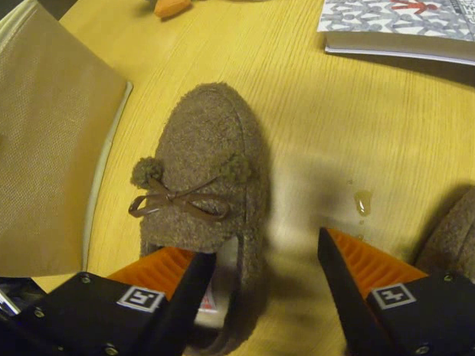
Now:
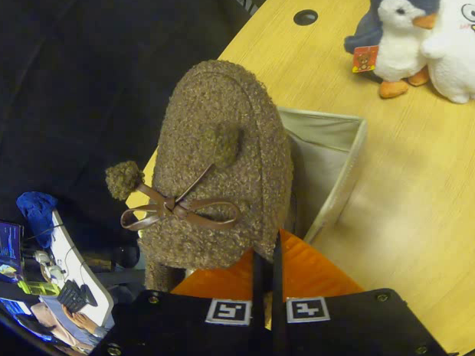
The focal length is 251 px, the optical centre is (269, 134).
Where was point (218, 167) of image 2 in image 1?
moved
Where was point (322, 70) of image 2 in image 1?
[112, 20]
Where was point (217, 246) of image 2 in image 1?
moved
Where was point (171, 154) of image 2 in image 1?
moved
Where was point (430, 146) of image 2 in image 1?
[218, 52]
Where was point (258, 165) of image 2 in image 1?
moved
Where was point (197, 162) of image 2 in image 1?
moved
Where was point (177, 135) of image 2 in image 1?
moved
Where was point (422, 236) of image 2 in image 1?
hidden
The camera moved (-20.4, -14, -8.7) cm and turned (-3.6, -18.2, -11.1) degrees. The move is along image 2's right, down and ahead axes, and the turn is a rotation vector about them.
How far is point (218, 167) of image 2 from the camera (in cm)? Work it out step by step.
In image 1: it moved, so can't triangulate
Depth by eye ≈ 12.5 cm
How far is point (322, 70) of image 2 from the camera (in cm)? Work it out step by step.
In image 1: (112, 20)
Lens distortion: too large to triangulate
Depth by eye ≈ 45.7 cm
